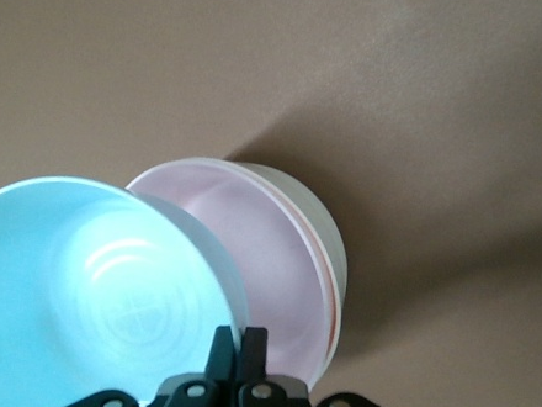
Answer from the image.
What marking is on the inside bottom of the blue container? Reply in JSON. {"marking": "faint concentric rings"}
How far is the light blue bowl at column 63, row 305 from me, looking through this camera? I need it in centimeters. 20.1cm
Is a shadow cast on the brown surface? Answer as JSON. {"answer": "yes"}
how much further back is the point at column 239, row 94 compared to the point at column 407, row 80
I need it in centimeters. 3.8cm
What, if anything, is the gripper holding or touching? The gripper's black fingers are at the light blue container's rim, but it isn't clear whether they are gripping it.
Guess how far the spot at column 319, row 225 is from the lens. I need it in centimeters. 20.5cm
